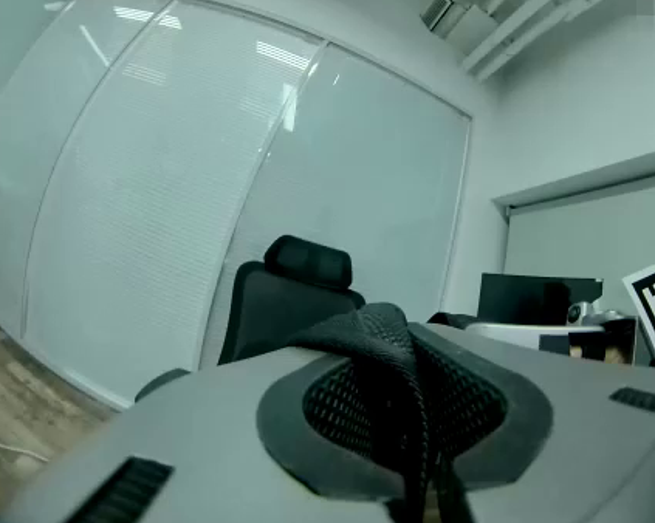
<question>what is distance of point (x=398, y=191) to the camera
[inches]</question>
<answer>47.0</answer>
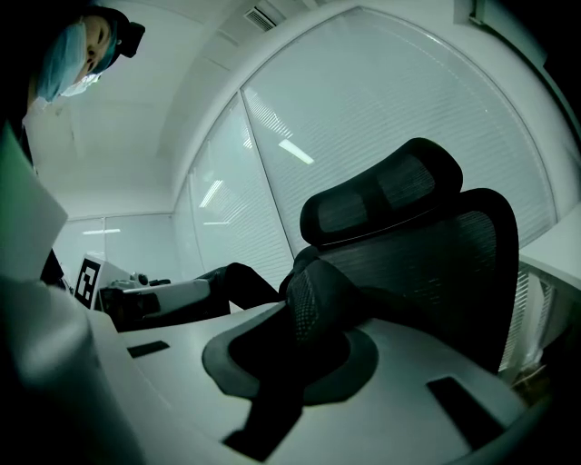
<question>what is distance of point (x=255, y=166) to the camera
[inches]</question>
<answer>27.1</answer>
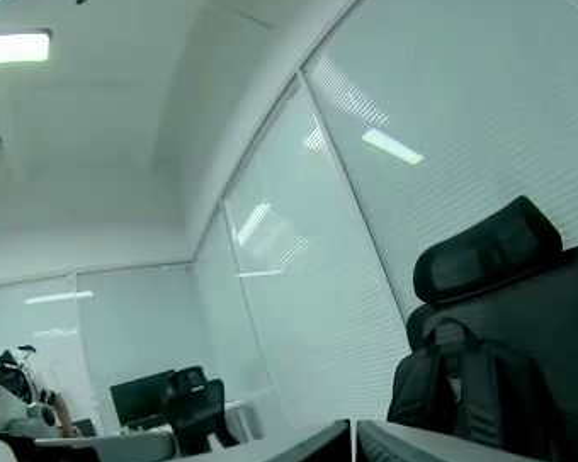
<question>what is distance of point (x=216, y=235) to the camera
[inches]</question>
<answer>87.9</answer>
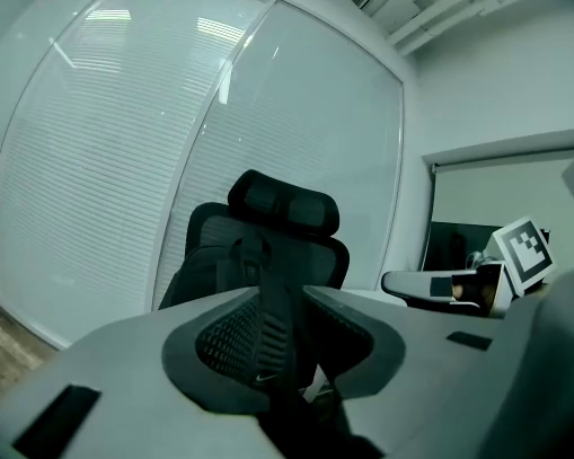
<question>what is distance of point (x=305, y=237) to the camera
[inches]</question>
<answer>22.1</answer>
